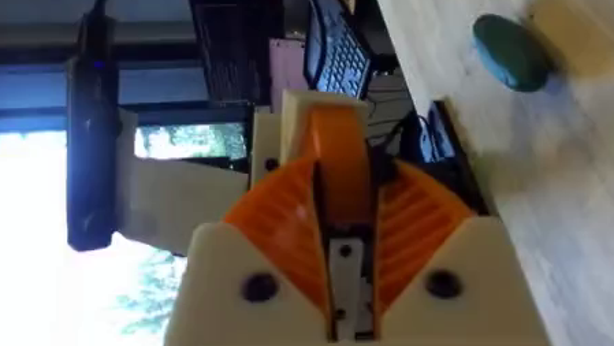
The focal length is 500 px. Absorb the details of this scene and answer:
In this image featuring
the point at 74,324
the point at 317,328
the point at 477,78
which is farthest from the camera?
the point at 74,324

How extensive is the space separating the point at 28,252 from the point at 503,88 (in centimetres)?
374.8

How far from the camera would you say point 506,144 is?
1.253 feet

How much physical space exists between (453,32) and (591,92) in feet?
0.723

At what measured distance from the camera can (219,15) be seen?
2.431 metres

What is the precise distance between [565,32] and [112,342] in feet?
11.145

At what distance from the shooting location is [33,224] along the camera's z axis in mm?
3597

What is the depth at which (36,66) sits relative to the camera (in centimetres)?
424.9

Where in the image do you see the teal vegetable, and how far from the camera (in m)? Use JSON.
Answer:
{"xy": [512, 52], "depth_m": 0.312}

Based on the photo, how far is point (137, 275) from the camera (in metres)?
3.444

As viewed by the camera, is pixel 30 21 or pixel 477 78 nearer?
pixel 477 78

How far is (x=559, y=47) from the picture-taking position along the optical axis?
0.305m

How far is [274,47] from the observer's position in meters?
2.366

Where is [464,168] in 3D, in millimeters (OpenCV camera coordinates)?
(143, -4, 447)

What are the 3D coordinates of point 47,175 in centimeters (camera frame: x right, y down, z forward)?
(-189.8, 1.7, 381.0)

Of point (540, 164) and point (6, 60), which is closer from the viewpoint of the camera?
point (540, 164)

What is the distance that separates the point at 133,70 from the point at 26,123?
0.893 meters

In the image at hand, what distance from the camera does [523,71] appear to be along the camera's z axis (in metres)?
0.302
